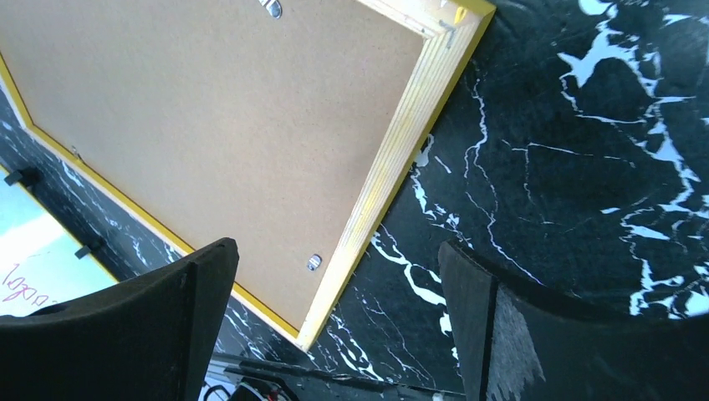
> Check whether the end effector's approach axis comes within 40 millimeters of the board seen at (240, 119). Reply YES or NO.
NO
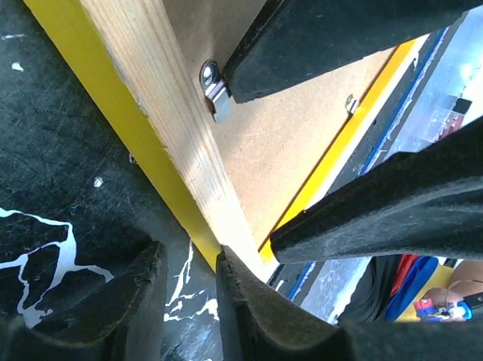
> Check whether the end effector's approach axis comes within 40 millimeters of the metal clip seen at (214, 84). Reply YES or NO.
NO
